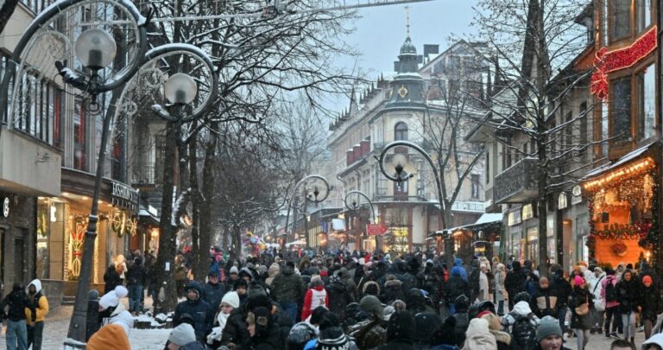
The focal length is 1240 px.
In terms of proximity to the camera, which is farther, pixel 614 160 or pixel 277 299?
pixel 614 160

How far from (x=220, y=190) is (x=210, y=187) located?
33.8 metres

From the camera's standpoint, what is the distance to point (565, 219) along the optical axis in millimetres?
45469

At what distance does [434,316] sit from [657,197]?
1914cm

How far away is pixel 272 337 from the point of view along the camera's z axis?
11.9m

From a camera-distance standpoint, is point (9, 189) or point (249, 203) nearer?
point (9, 189)

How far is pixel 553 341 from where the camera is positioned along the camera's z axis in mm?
10047

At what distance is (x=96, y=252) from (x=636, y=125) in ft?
72.4

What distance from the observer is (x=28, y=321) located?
21.4 meters

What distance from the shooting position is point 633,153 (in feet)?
106

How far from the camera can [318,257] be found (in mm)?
49031

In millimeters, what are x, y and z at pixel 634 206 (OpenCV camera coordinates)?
(8386, 885, 34312)

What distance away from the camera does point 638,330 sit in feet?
95.8

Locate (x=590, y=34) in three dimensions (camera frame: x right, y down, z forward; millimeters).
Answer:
(8224, -4461, 39250)

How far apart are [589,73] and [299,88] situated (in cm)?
863

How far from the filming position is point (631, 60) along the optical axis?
33812 millimetres

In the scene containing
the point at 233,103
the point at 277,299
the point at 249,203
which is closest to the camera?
the point at 277,299

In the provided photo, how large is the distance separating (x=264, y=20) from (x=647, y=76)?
1125 cm

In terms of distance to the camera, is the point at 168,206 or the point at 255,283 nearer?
the point at 255,283

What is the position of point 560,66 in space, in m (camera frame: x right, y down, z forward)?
(6.15, -2.90, 33.22)

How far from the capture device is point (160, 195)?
60000mm

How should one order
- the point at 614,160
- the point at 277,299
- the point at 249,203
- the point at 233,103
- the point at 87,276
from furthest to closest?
the point at 249,203, the point at 614,160, the point at 233,103, the point at 277,299, the point at 87,276

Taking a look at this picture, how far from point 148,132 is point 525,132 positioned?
24.4m
